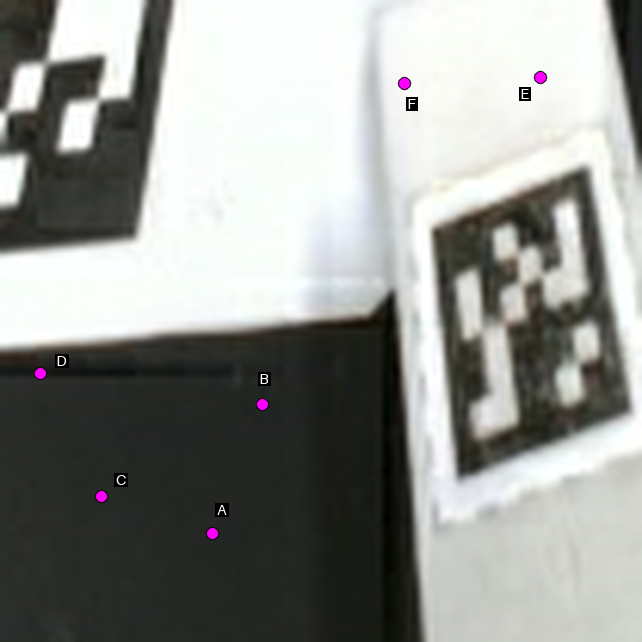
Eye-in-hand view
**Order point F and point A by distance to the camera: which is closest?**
point F

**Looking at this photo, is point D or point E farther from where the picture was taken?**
Point D is farther.

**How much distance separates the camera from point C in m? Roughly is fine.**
Point C sits about 0.16 m away.

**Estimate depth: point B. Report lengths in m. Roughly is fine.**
Depth: 0.15 m.

